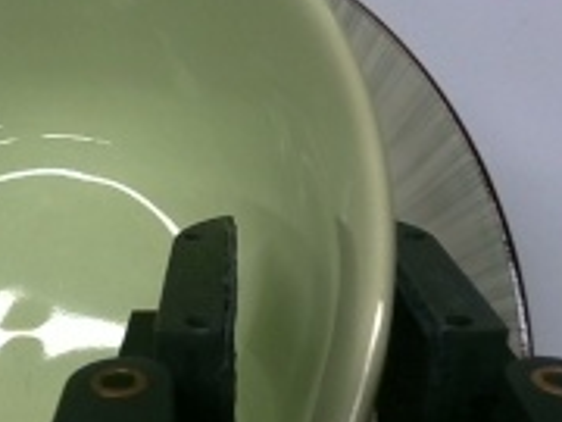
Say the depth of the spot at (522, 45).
0.150 metres or so.
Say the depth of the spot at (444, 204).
0.114 metres or so.
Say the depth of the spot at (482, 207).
0.108 metres or so.
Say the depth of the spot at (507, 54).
0.150 metres or so.
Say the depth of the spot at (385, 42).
0.119 metres or so.
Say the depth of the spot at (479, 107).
0.146 metres or so.
